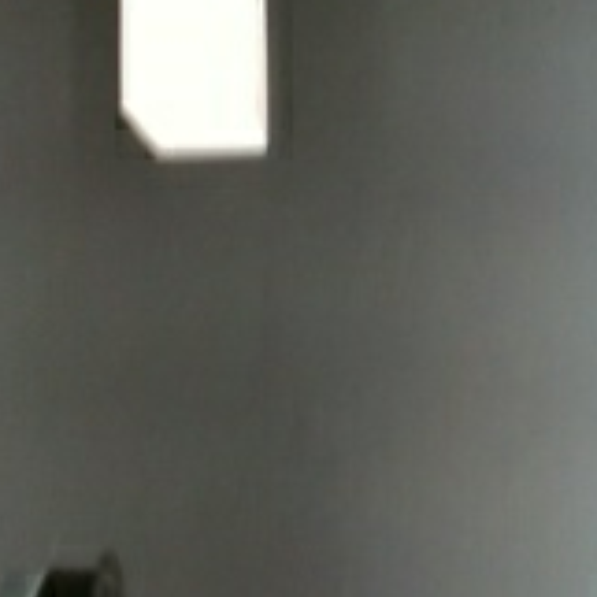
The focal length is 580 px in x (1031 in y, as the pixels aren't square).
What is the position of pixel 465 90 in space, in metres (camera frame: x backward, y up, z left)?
(-0.164, 0.033, -0.047)

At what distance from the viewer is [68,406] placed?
0.542 feet

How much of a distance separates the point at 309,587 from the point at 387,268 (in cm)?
5.4

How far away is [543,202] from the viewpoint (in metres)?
0.162

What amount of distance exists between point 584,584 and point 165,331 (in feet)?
0.399

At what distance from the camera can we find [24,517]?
0.164 meters

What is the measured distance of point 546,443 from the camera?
0.522 ft

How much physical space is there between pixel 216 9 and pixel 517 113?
8.5 cm

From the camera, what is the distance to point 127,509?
16.3 cm

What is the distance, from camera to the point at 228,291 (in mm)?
165

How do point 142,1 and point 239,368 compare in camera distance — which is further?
point 239,368

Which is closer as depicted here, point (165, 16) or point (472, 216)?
point (165, 16)

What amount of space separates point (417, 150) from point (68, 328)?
0.101m

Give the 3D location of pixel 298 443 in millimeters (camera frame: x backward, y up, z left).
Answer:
(-162, -23, 0)

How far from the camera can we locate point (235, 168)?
16.6 cm

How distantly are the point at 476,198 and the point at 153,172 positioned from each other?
9.1cm

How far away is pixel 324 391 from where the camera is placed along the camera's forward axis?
162 mm

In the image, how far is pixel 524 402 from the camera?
6.29 inches

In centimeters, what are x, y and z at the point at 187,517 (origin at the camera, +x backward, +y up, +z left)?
(-16.2, -3.4, 3.0)

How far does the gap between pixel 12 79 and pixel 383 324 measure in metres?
0.111
